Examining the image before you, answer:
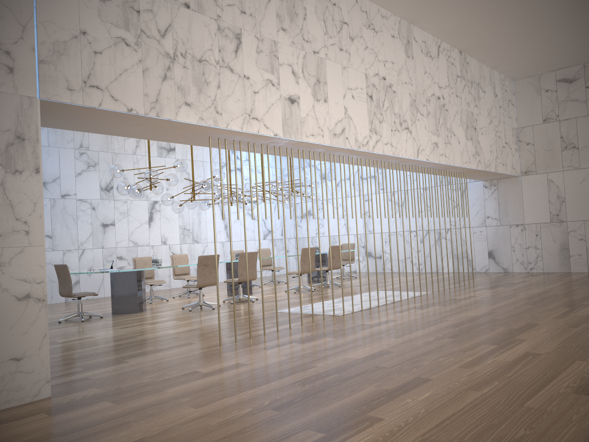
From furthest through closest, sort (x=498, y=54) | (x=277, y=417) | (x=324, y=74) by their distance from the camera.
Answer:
(x=498, y=54) → (x=324, y=74) → (x=277, y=417)

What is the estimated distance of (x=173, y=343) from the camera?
20.6 ft

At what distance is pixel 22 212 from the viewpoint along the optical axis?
4.15 metres

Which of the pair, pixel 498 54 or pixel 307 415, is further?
pixel 498 54

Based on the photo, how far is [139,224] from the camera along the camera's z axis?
45.6ft

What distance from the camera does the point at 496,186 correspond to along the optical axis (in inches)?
538

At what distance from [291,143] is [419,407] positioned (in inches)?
169

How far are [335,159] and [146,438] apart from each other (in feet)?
20.1

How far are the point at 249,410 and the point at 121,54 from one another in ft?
11.5

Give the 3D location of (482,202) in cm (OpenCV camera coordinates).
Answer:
(513, -51, 1392)

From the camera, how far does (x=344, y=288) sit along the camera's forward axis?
38.9 feet

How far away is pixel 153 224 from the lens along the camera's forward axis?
14.2 meters

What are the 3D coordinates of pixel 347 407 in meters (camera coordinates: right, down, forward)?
(0.37, 1.29, 3.54)

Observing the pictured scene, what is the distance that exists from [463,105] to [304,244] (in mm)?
8711

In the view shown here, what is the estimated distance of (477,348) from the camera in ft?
16.7

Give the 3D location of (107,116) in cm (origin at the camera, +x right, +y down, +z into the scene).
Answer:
(-185, -103, 503)

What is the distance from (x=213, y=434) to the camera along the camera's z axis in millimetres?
3171

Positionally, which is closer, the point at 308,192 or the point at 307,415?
the point at 307,415

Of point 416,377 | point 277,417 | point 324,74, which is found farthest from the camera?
point 324,74

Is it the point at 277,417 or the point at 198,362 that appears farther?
the point at 198,362

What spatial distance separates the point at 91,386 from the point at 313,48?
5113mm

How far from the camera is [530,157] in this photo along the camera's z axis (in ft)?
42.9

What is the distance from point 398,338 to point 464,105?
22.3 ft
